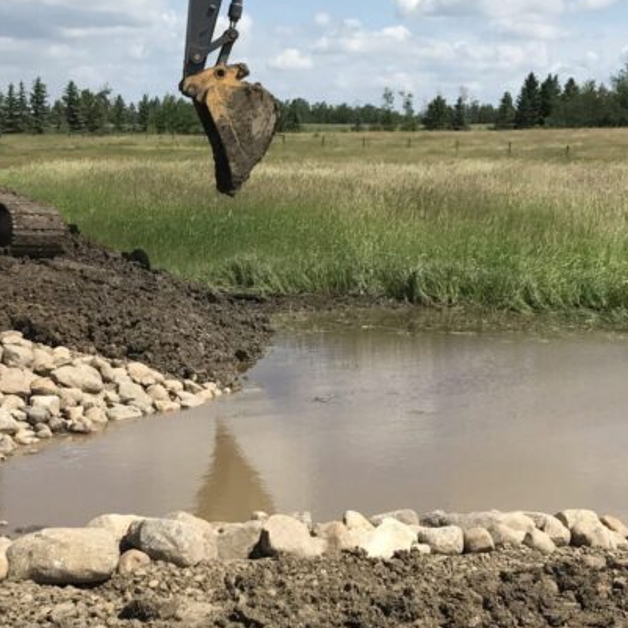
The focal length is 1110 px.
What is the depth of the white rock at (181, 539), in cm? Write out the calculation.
Edges: (133, 542), (216, 542)
Real span ≈ 37.0 cm
Apparent span = 216 - 133 = 83 px
Depth = focal length * real span / apparent span = 1110 * 37.0 / 83 = 494.8 cm
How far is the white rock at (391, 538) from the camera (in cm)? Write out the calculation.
Edges: (361, 539), (417, 539)
Real span ≈ 26.5 cm
Apparent span = 417 - 361 = 56 px
Depth = focal length * real span / apparent span = 1110 * 26.5 / 56 = 525.3 cm
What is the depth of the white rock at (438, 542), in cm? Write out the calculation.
Edges: (419, 539), (464, 539)
Real span ≈ 21.5 cm
Apparent span = 464 - 419 = 45 px
Depth = focal length * real span / apparent span = 1110 * 21.5 / 45 = 530.3 cm
